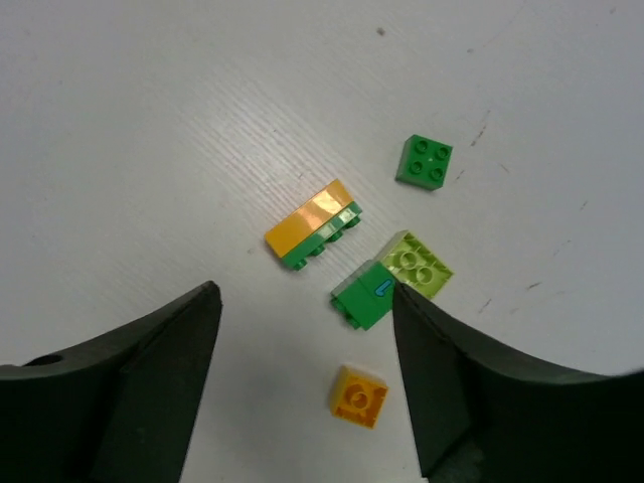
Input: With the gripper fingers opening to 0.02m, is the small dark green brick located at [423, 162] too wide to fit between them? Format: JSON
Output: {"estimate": true}
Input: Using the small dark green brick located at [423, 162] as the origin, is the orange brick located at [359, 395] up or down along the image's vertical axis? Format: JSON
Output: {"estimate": "down"}
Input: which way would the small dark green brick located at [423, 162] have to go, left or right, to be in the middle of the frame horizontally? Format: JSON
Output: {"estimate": "left"}
